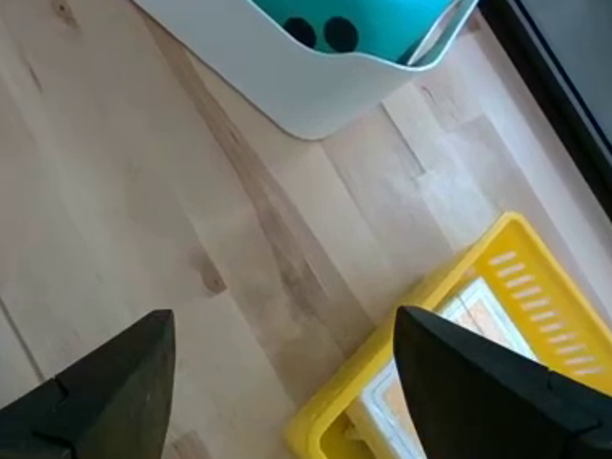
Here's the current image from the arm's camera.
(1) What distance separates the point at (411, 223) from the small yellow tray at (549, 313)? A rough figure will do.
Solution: Approximately 82 mm.
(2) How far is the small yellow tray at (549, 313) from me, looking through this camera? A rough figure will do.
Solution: Maybe 268 mm.
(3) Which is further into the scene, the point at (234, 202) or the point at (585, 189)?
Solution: The point at (585, 189) lies farther out.
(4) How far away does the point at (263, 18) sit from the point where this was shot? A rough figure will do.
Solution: Around 223 mm.
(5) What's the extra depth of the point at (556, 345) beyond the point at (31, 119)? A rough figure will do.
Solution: By about 56 mm.
